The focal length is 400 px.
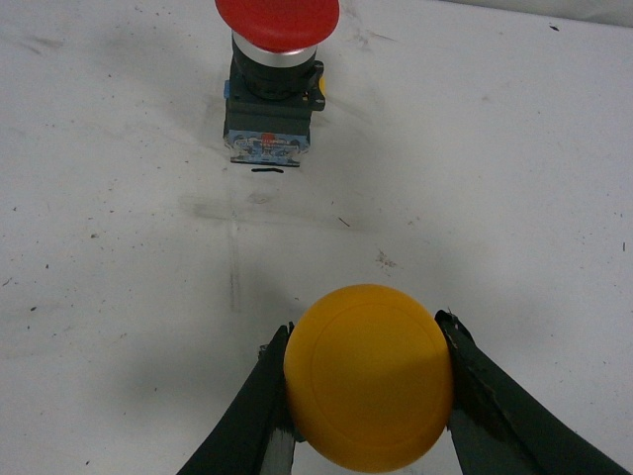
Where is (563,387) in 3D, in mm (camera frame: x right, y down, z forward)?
(108, 64, 172)

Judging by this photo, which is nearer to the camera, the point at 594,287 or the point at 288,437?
the point at 288,437

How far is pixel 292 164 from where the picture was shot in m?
0.185

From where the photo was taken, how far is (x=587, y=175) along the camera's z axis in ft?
0.718

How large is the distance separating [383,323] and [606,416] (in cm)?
15.3

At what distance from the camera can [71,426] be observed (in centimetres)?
13.4

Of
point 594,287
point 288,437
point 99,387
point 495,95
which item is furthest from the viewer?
point 495,95

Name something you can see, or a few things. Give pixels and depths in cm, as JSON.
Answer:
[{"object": "yellow button", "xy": [368, 381], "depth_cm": 8.0}]

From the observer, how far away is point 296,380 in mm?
79

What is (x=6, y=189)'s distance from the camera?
159 mm

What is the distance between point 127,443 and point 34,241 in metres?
0.085

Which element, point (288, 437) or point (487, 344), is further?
point (487, 344)

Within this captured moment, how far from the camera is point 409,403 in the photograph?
79 mm

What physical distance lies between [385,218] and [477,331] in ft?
0.213

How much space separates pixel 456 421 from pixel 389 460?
0.063 ft

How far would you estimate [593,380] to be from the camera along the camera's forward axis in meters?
0.175

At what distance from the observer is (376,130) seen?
0.667 ft

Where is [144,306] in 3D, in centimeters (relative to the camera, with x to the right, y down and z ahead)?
(-6.7, 2.5, 15.2)
